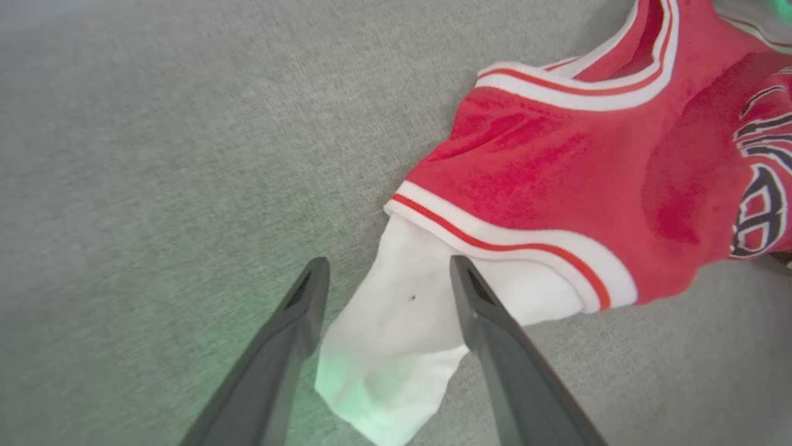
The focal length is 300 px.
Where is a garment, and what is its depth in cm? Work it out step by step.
Position in the image: (603, 181)
Opposite edges: (480, 72), (600, 309)
Apparent size = √((600 − 480)² + (309 − 72)²) = 266 px
True size ≈ 12.7 cm
Distance = focal length × true size / apparent size = 300 × 12.7 / 266 = 14.3 cm
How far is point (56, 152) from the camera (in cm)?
13.9
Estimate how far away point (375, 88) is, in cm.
17.3
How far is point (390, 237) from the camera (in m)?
0.137
